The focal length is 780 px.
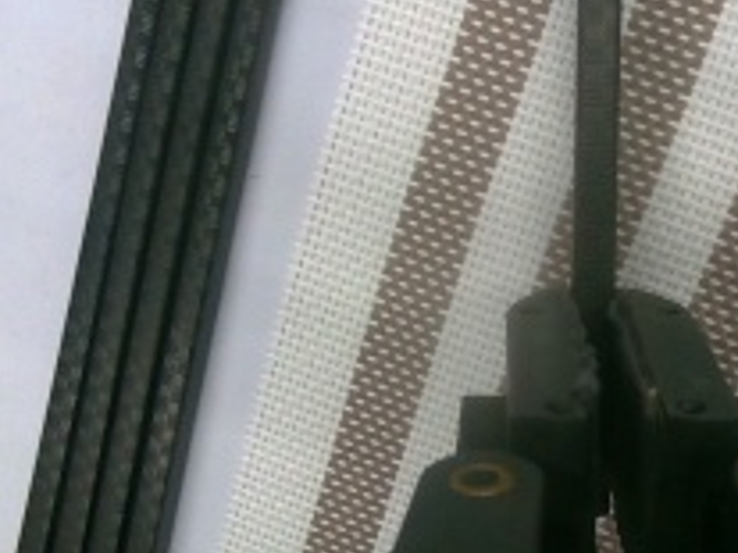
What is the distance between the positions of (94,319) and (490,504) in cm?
8.9

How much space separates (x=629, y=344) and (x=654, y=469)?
1.6 cm

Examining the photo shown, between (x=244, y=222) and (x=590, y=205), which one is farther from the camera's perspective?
(x=244, y=222)

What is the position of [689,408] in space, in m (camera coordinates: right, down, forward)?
(0.030, 0.012, 0.068)

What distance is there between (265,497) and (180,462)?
1.6 centimetres

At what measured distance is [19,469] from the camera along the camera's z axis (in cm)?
15.1

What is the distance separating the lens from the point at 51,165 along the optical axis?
0.447 feet

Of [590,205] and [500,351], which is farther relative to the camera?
[500,351]

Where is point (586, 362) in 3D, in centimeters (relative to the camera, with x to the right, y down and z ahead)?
(2.3, 0.9, 7.8)

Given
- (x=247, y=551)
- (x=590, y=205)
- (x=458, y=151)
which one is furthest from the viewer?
(x=247, y=551)

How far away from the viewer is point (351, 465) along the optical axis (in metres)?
0.130

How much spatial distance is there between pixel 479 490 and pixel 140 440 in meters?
0.084

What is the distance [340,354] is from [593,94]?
5.7cm

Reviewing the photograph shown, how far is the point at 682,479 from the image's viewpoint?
67 mm

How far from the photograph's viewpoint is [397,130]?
0.117m

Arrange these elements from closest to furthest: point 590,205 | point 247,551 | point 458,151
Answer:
point 590,205 → point 458,151 → point 247,551

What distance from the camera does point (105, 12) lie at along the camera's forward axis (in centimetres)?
12.8

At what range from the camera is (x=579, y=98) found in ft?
0.334

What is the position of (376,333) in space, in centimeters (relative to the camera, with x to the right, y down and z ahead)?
(0.2, 0.9, 12.4)

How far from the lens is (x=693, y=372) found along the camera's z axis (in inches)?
2.83

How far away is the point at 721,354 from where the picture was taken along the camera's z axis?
0.108 m
